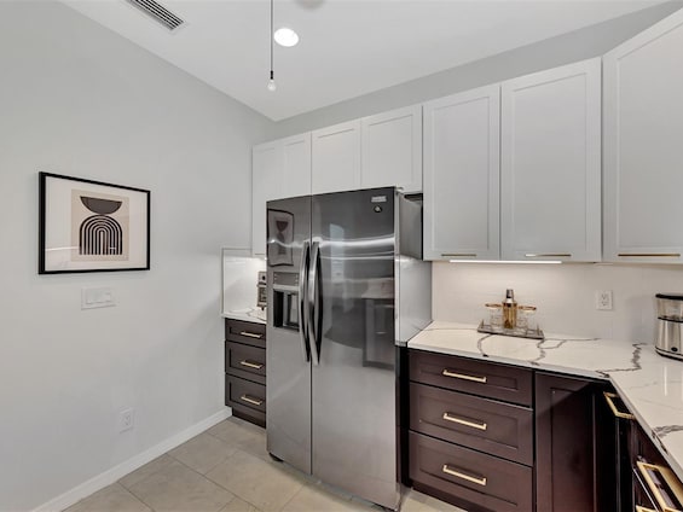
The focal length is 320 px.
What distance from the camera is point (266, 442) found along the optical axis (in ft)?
7.68

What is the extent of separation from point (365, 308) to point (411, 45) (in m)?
1.75

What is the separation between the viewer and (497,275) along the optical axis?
217cm

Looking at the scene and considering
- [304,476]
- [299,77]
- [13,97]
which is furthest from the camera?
[299,77]

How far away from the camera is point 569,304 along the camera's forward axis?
6.45 ft

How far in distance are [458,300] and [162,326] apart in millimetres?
2133

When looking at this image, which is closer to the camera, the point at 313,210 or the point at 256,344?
the point at 313,210

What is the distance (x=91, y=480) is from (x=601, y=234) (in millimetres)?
3178

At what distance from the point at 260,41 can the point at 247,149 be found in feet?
3.38

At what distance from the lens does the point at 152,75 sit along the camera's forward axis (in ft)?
7.19

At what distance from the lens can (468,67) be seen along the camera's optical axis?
2.28m

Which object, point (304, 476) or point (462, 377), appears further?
point (304, 476)

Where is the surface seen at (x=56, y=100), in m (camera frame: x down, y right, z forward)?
(-0.85, -1.56, 1.73)

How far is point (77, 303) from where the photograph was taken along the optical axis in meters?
1.82

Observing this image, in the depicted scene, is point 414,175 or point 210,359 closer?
point 414,175

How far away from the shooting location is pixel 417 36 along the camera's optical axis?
2.01 m

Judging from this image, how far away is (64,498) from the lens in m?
1.76

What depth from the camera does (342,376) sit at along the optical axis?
185cm

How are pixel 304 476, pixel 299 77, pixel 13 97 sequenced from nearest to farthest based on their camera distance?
pixel 13 97, pixel 304 476, pixel 299 77

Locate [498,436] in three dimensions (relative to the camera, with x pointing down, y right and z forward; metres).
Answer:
(0.90, 0.79, 1.58)

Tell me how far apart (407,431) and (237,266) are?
1912 mm

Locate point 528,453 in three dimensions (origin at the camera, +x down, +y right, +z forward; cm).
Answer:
(94, 90, 151)

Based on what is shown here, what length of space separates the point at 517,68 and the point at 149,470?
11.9ft
